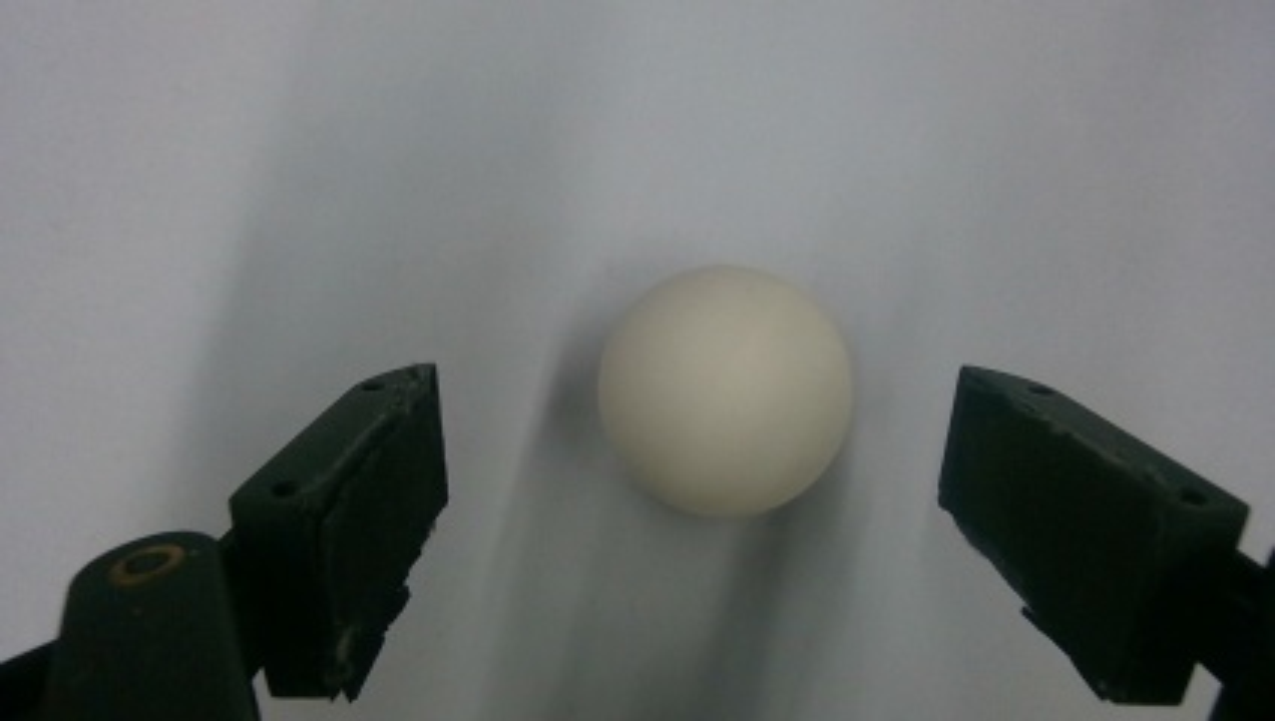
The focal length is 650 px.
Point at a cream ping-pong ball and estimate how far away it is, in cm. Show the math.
Position in the image: (726, 392)
Endpoints: (637, 303), (813, 479)
Size in pixels = √((813 - 637)² + (479 - 303)²) = 249 px
Actual size ≈ 3.8 cm
Depth = focal length · actual size / size in pixels = 650 · 3.8 / 249 = 9.9 cm
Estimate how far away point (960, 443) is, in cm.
9.0
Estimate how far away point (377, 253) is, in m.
0.14
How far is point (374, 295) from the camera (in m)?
0.14
